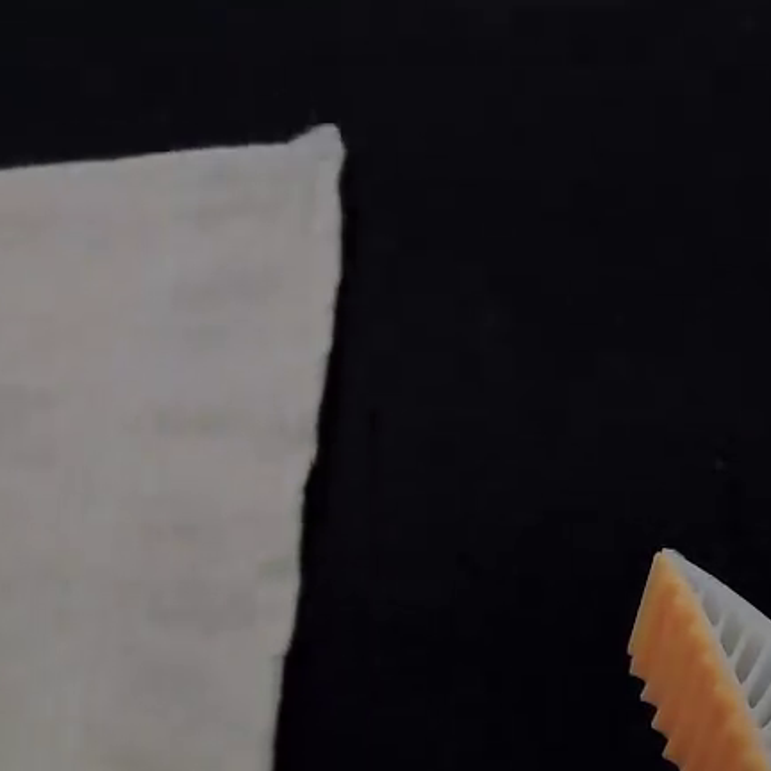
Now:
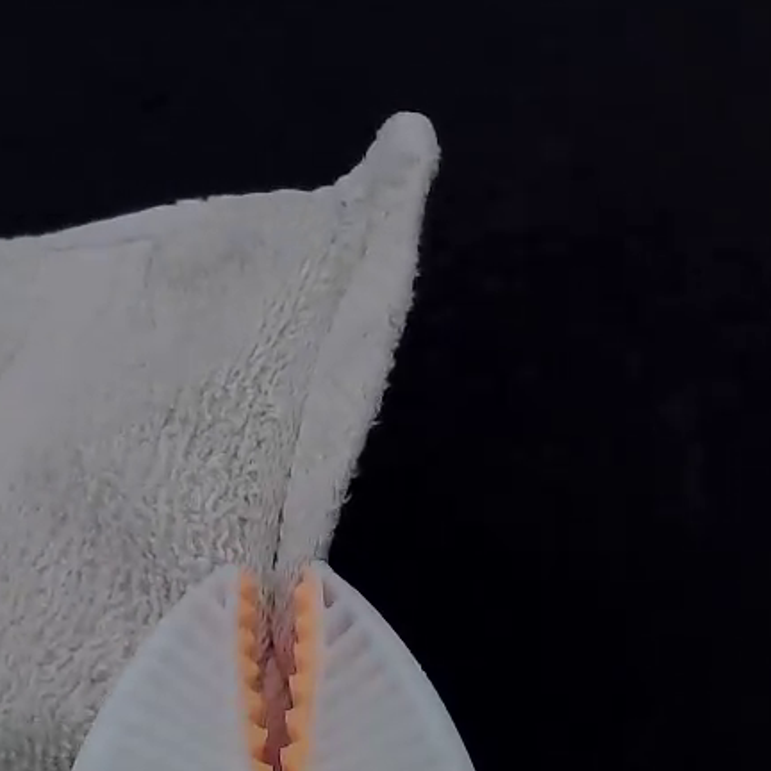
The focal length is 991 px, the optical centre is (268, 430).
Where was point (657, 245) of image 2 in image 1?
[434, 206]
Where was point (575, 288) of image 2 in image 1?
[377, 242]
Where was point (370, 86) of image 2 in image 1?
[225, 134]
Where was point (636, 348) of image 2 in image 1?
[423, 272]
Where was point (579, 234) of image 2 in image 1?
[378, 208]
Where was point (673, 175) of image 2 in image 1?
[445, 159]
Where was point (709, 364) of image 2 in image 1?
[477, 274]
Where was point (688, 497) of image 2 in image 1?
[470, 357]
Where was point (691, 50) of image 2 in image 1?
[459, 72]
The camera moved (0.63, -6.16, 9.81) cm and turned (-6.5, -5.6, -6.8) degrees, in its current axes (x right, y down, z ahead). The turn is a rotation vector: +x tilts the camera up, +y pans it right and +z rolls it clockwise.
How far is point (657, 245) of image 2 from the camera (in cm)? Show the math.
Same point in image 1: (434, 206)
Lens distortion: too large to triangulate
Depth by eye ~ 22.2 cm
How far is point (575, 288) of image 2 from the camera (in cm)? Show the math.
Same point in image 1: (377, 242)
Lens distortion: too large to triangulate
Depth by eye ~ 22.4 cm
